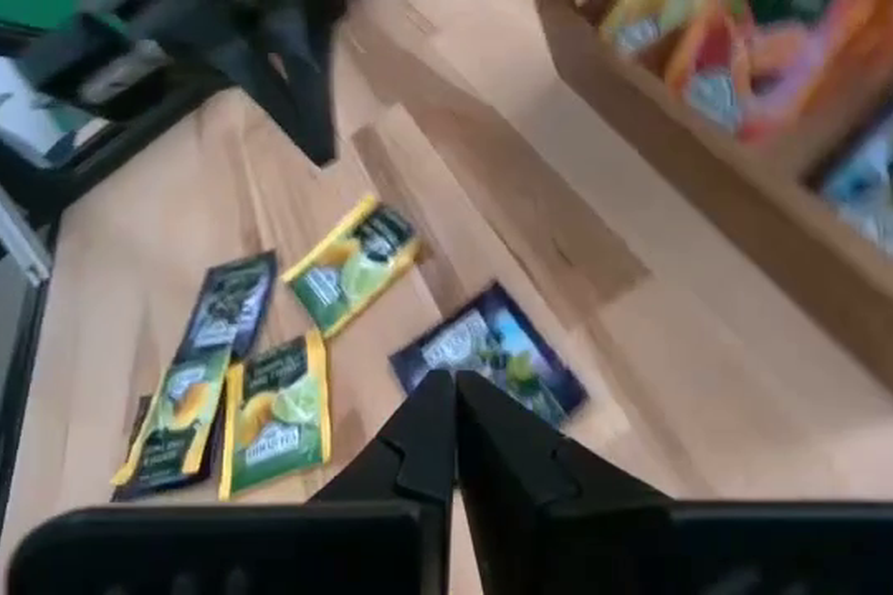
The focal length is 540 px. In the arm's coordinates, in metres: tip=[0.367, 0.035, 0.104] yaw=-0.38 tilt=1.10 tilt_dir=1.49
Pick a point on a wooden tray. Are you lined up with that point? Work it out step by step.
Wooden tray: pixel (854, 288)
Spot straight below the gripper: (601, 522)
Error right in the image: about 0.091 m
Error up in the image: about 0.046 m
Image right, in the arm's axes = (cos(yaw), sin(yaw)) = (cos(-0.38), sin(-0.38)) = (0.929, -0.371)
Image up, in the arm's axes = (-sin(yaw), cos(yaw)) = (0.371, 0.929)
Move = error right * image right + error up * image up = 0.091 * (0.929, -0.371) + 0.046 * (0.371, 0.929) = (0.102, 0.009) m
Goal = tip + move = (0.367, 0.035) + (0.102, 0.009) = (0.469, 0.044) m
Distance to move = sqrt(0.102^2 + 0.009^2) = 0.102 m
Lined up (within 0.02 m)? 0.102 >= 0.02, so no
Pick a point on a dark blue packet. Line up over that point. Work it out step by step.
Dark blue packet: pixel (487, 341)
Spot straight below the gripper: (601, 522)
Error right in the image: about -0.032 m
Error up in the image: about 0.080 m
Image right, in the arm's axes = (cos(yaw), sin(yaw)) = (cos(-0.38), sin(-0.38)) = (0.929, -0.371)
Image up, in the arm's axes = (-sin(yaw), cos(yaw)) = (0.371, 0.929)
Move = error right * image right + error up * image up = -0.032 * (0.929, -0.371) + 0.080 * (0.371, 0.929) = (0.000, 0.086) m
Goal = tip + move = (0.367, 0.035) + (0.000, 0.086) = (0.367, 0.121) m
Distance to move = sqrt(0.000^2 + 0.086^2) = 0.086 m
Lined up already (within 0.02 m)? 0.086 >= 0.02, so no
